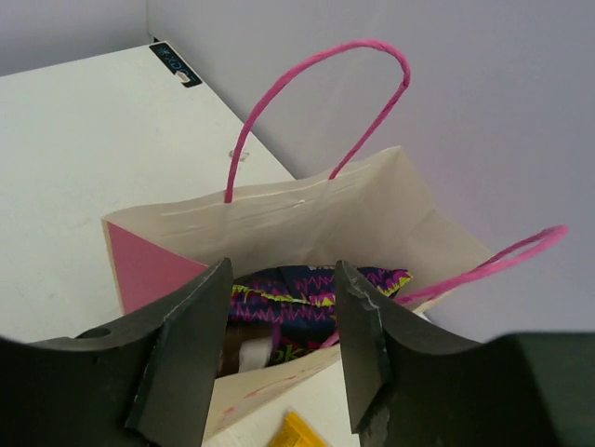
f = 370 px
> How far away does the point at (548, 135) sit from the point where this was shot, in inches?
12.7in
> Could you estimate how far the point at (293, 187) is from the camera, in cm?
24.7cm
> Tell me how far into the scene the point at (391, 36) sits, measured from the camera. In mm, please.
377mm
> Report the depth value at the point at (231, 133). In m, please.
0.580m
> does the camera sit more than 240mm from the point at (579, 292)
yes
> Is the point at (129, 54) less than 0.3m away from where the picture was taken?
no
